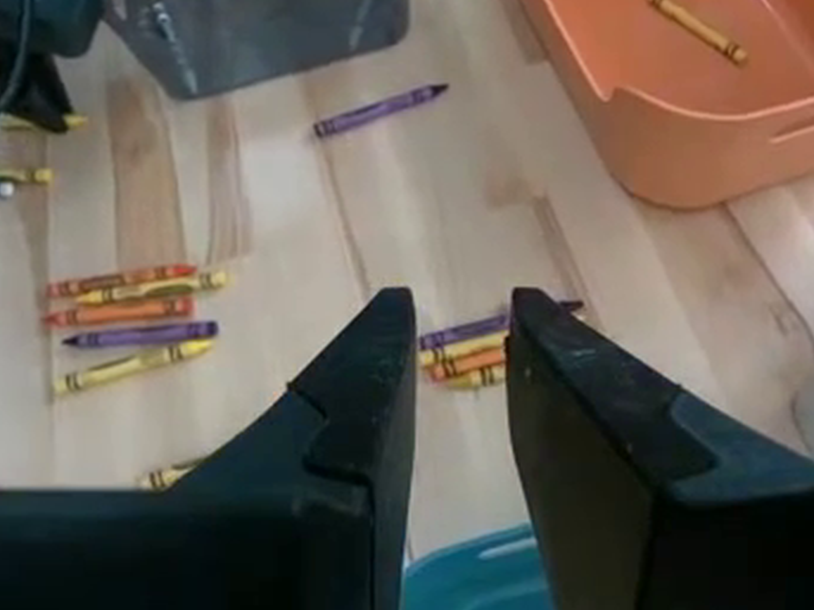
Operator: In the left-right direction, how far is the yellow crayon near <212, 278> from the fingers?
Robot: left: 4.8 in
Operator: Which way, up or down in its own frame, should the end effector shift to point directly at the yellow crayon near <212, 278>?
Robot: down
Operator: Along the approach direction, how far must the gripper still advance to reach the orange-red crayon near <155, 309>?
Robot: 12.0 in
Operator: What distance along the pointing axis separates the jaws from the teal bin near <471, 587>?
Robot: 6.5 in
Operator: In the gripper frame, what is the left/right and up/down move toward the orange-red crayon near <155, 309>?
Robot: left: 6.1 in, down: 6.3 in
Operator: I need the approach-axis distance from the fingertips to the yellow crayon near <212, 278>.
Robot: 12.5 in
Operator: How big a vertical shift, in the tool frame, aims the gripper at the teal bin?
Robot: down: 8.8 in
